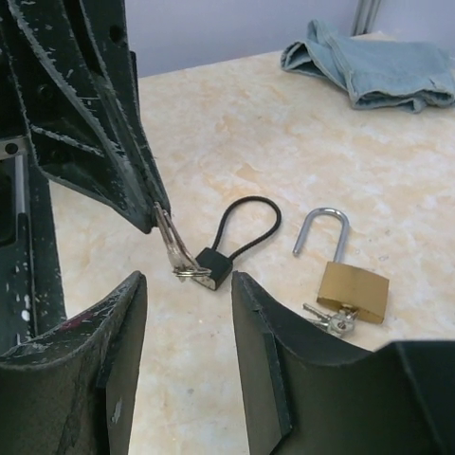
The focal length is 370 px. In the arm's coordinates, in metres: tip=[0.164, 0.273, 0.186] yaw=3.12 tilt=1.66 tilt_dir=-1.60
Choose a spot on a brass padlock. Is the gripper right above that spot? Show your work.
Brass padlock: at (357, 289)
Going straight down, the gripper lands at: (200, 426)
Error right in the picture ≈ 0.141 m
Error up in the picture ≈ 0.103 m
Picture right, in the arm's axes = (cos(yaw), sin(yaw)) = (cos(3.12), sin(3.12)) = (-1.000, 0.022)
Picture up, in the arm's axes = (-sin(yaw), cos(yaw)) = (-0.022, -1.000)
Move = error right × picture right + error up × picture up = 0.141 × (-1.000, 0.022) + 0.103 × (-0.022, -1.000) = (-0.143, -0.100) m
Target = tip + move = (0.164, 0.273) + (-0.143, -0.100) = (0.021, 0.173) m
Distance to move = √((-0.143)² + (-0.100)²) = 0.174 m
Lined up (within 0.02 m)? 0.174 ≥ 0.02, so no
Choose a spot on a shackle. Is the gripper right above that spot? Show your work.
Shackle: at (324, 210)
Going straight down, the gripper lands at: (200, 426)
Error right in the picture ≈ 0.141 m
Error up in the picture ≈ 0.217 m
Picture right, in the arm's axes = (cos(yaw), sin(yaw)) = (cos(3.12), sin(3.12)) = (-1.000, 0.022)
Picture up, in the arm's axes = (-sin(yaw), cos(yaw)) = (-0.022, -1.000)
Move = error right × picture right + error up × picture up = 0.141 × (-1.000, 0.022) + 0.217 × (-0.022, -1.000) = (-0.146, -0.214) m
Target = tip + move = (0.164, 0.273) + (-0.146, -0.214) = (0.018, 0.059) m
Distance to move = √((-0.146)² + (-0.214)²) = 0.259 m
Lined up (within 0.02 m)? 0.259 ≥ 0.02, so no
